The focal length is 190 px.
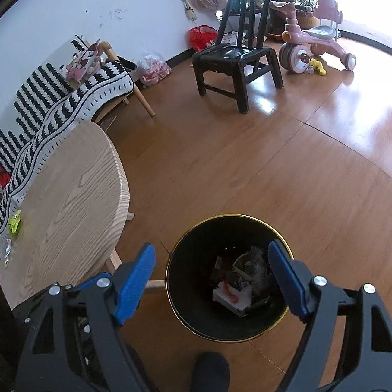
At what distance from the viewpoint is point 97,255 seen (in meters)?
0.186

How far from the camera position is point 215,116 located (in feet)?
2.996

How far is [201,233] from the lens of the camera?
1.262ft

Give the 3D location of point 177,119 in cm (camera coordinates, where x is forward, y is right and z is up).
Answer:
(102.8, -11.6, 45.1)

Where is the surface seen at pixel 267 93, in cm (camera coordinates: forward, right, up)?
(87.5, 39.1, 58.3)

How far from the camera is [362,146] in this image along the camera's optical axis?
523 mm

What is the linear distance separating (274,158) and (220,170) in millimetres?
221

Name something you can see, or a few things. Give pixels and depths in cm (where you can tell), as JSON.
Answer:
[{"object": "pale wooden table", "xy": [70, 193], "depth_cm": 27.9}, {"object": "wooden floor", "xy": [317, 181], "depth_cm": 54.9}, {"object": "pale wrapper", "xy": [7, 255]}, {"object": "trash", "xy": [239, 286], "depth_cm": 43.3}, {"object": "small bright green scrap", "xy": [15, 222]}, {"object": "bin", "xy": [182, 314], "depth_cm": 29.4}]

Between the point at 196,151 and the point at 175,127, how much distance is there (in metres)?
0.269

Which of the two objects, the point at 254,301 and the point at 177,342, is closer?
the point at 254,301

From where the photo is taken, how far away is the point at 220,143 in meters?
0.802

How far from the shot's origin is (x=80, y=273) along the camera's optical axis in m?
0.183

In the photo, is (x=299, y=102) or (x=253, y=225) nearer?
(x=253, y=225)

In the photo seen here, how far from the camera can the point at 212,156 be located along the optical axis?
0.778 meters

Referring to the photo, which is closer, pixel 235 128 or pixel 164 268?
pixel 164 268

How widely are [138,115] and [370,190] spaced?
4.825 ft

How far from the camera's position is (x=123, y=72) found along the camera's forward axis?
0.814 m

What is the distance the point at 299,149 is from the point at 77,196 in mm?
738
